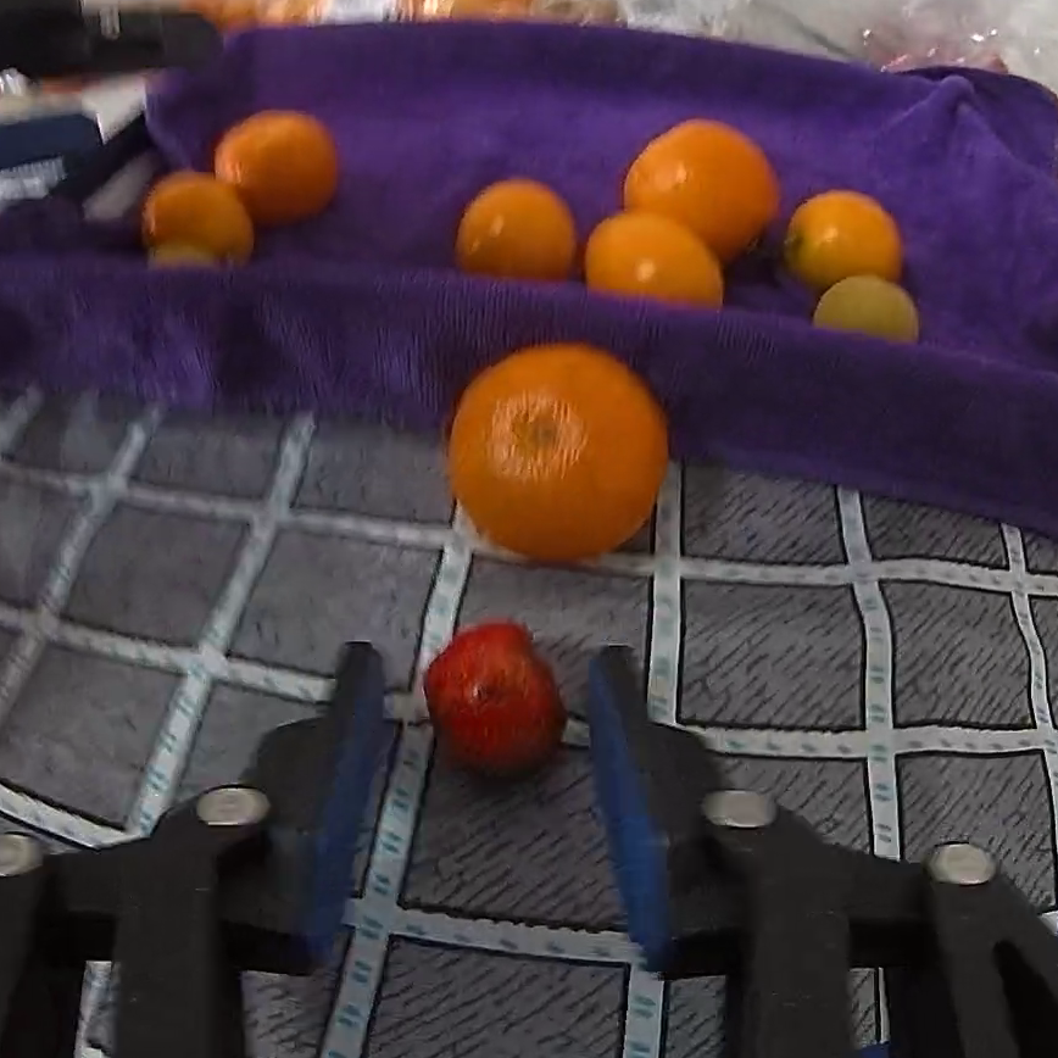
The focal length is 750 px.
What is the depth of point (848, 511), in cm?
15.5
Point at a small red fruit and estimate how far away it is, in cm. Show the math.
Pixel: (494, 710)
Edges: (433, 724), (555, 678)
Size in the image = √((555 - 433)² + (724 - 678)²) = 130 px
Actual size ≈ 2.1 cm
Depth = focal length · actual size / size in the image = 750 · 2.1 / 130 = 12.1 cm
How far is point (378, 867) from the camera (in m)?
0.109
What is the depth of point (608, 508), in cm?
13.2
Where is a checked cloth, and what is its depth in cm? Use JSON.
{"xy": [839, 622], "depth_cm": 13.6}
